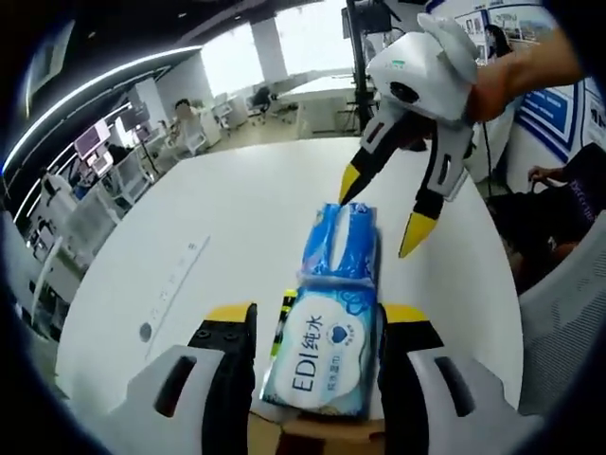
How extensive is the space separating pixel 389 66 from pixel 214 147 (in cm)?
421.2

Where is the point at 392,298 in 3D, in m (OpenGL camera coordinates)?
(0.104, -0.100, -0.230)

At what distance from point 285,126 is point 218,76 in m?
2.65

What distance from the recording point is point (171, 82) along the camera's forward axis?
12.313 feet

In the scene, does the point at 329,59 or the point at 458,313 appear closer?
the point at 458,313

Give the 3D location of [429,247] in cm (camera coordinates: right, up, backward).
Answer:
(18.1, -4.3, -27.0)

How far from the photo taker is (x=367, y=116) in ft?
2.53

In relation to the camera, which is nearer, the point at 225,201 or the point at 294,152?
the point at 225,201

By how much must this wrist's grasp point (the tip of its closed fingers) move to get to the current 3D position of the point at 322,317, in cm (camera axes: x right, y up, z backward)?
(1.2, -3.8, -4.5)

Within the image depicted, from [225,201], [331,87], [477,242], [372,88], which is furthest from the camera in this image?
[331,87]

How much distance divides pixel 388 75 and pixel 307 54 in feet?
15.73

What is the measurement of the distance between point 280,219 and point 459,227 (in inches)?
13.01

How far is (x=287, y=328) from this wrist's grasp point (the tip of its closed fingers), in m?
0.07

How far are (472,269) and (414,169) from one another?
278 millimetres

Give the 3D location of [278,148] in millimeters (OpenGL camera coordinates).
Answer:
(-109, 240, -638)

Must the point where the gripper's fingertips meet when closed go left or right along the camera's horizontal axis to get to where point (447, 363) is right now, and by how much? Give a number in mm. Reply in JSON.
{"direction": "right", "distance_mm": 52}

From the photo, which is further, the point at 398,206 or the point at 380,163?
the point at 398,206

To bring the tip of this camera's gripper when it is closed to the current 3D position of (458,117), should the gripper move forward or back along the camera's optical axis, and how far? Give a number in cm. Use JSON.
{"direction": "back", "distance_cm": 2.4}

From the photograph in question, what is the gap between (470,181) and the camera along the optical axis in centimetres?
35.8

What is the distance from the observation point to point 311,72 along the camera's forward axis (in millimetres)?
3550

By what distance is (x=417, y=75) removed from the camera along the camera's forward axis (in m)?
0.09

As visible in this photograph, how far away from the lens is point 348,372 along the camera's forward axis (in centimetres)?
12.9

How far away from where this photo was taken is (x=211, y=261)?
0.33m

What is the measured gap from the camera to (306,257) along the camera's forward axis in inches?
9.61

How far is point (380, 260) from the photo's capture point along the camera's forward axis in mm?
275

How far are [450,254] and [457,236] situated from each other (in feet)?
0.15

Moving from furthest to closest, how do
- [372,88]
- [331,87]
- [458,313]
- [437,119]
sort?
[331,87] → [372,88] → [458,313] → [437,119]
